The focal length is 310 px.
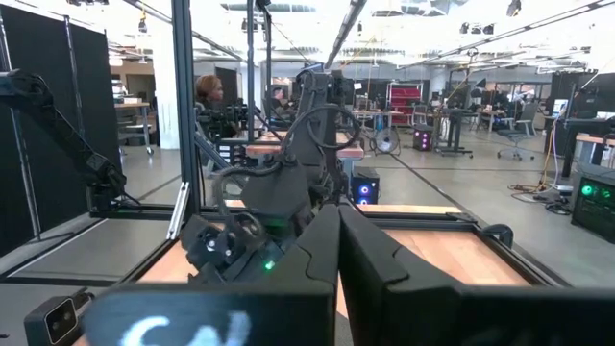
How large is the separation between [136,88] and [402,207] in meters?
4.873

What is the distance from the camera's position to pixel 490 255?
26.58 inches

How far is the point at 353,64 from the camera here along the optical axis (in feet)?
15.225

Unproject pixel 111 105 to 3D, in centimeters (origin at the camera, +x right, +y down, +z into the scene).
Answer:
(-192.5, -64.6, 306.8)

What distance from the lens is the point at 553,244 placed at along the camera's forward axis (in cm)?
233.0

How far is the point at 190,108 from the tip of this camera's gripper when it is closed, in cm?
74.4

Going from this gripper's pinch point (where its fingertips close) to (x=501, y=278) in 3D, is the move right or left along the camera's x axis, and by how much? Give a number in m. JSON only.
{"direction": "right", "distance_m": 0.363}

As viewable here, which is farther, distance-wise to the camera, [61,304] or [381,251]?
[61,304]

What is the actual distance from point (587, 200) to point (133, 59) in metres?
5.634

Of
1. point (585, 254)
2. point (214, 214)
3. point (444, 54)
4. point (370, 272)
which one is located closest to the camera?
point (370, 272)

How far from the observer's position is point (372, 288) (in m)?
0.068

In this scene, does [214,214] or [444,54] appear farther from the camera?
[444,54]

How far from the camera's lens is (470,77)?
463.2cm

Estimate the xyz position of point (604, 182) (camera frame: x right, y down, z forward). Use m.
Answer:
(2.412, 0.095, 2.497)

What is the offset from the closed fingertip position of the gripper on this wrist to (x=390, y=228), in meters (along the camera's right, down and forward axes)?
(0.206, 0.129, 0.688)

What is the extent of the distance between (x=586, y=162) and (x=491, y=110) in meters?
1.941

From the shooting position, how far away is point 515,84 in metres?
4.491

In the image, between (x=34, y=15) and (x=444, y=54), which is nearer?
(x=34, y=15)

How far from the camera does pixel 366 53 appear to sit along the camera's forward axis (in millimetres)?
4575

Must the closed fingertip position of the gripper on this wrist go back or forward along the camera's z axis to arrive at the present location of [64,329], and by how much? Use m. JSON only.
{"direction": "forward", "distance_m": 0.308}

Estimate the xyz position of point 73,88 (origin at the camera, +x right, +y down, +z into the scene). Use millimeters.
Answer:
(-1970, -690, 2617)

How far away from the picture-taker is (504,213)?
2.860 metres

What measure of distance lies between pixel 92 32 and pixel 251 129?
1900mm

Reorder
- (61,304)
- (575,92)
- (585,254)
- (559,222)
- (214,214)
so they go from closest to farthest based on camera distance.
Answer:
1. (61,304)
2. (214,214)
3. (585,254)
4. (559,222)
5. (575,92)

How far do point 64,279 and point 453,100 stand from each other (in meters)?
4.908

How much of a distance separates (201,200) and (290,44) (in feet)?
13.529

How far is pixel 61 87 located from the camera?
2503 millimetres
